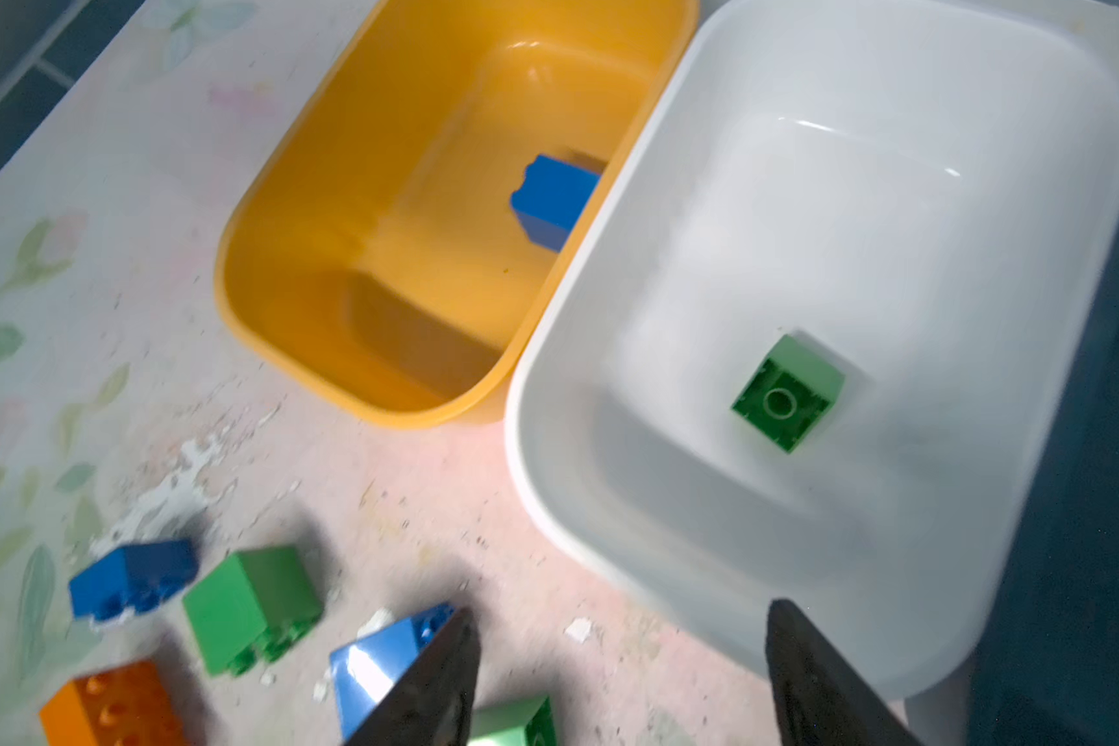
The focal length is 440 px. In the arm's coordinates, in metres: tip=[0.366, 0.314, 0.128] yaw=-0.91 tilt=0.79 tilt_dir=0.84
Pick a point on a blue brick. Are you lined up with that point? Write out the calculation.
Blue brick: pixel (141, 574)
Spot straight below the gripper: (638, 590)
Error right in the picture ≈ -0.250 m
Error up in the picture ≈ -0.003 m
Picture right, in the arm's axes = (cos(yaw), sin(yaw)) = (cos(-0.91), sin(-0.91)) = (0.614, -0.790)
Picture up, in the arm's axes = (-sin(yaw), cos(yaw)) = (0.790, 0.614)
Move = error right · picture right + error up · picture up = -0.250 · (0.614, -0.790) + (-0.003) · (0.790, 0.614) = (-0.156, 0.196) m
Target = tip + move = (0.366, 0.314) + (-0.156, 0.196) = (0.210, 0.510) m
Distance to move = √((-0.156)² + 0.196²) = 0.251 m
Lined up (within 0.02 m)? 0.251 ≥ 0.02, so no
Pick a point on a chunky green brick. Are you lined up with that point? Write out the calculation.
Chunky green brick: pixel (254, 606)
Spot straight below the gripper: (638, 590)
Error right in the picture ≈ -0.178 m
Error up in the picture ≈ -0.014 m
Picture right, in the arm's axes = (cos(yaw), sin(yaw)) = (cos(-0.91), sin(-0.91)) = (0.614, -0.790)
Picture up, in the arm's axes = (-sin(yaw), cos(yaw)) = (0.790, 0.614)
Move = error right · picture right + error up · picture up = -0.178 · (0.614, -0.790) + (-0.014) · (0.790, 0.614) = (-0.120, 0.132) m
Target = tip + move = (0.366, 0.314) + (-0.120, 0.132) = (0.246, 0.446) m
Distance to move = √((-0.120)² + 0.132²) = 0.178 m
Lined up (within 0.02 m)? 0.178 ≥ 0.02, so no
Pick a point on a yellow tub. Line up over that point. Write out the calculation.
Yellow tub: pixel (388, 284)
Spot straight below the gripper: (638, 590)
Error right in the picture ≈ -0.153 m
Error up in the picture ≈ 0.144 m
Picture right, in the arm's axes = (cos(yaw), sin(yaw)) = (cos(-0.91), sin(-0.91)) = (0.614, -0.790)
Picture up, in the arm's axes = (-sin(yaw), cos(yaw)) = (0.790, 0.614)
Move = error right · picture right + error up · picture up = -0.153 · (0.614, -0.790) + 0.144 · (0.790, 0.614) = (0.020, 0.209) m
Target = tip + move = (0.366, 0.314) + (0.020, 0.209) = (0.386, 0.523) m
Distance to move = √(0.020² + 0.209²) = 0.210 m
Lined up already (within 0.02 m)? 0.210 ≥ 0.02, so no
